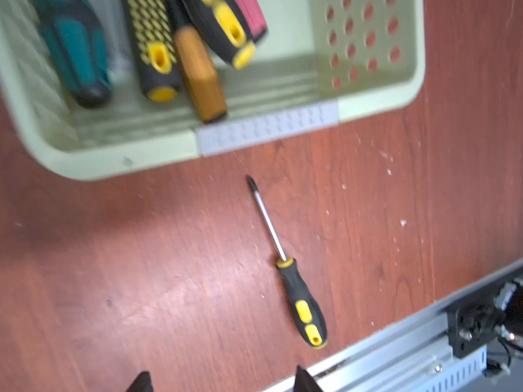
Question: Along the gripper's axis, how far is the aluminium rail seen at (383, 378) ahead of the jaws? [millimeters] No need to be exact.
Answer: About 132mm.

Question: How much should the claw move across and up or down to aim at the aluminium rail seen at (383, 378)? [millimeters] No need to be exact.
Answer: 180mm right; 193mm down.

